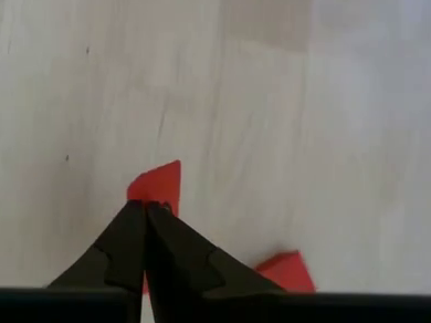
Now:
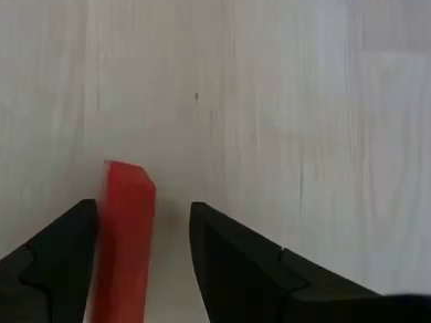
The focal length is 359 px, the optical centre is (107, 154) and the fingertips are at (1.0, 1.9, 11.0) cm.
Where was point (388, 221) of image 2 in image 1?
[227, 169]
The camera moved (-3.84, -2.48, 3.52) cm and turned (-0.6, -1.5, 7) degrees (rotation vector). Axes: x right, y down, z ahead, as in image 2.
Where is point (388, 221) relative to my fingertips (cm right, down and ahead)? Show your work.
Same point in image 1: (227, 169)
Lens distortion: small
Without the rotation = (227, 169) rotated by (0.6, 1.5, -7) degrees = (238, 150)
Parallax in x = 238 - 388 = -150 px
Pixels from centre = 238 - 107 = 131 px
Depth = (focal length × move right - pixels from centre × move ahead) / parallax = (359 × (-3.84) - 131 × 3.52) / (-150) = (-1378.56 - 461.12) / (-150) = -1839.68 / (-150) = 12.3 cm
Right of the camera ≈ 9.8 cm
Down from the camera ≈ 2.3 cm
From the fingertips = (right, down, depth) - fingertips = (9.8, 2.3, 12.3) - (1.0, 1.9, 11.0) = (8.8, 0.4, 1.3) cm
Would closing now pinch that exact spot? no
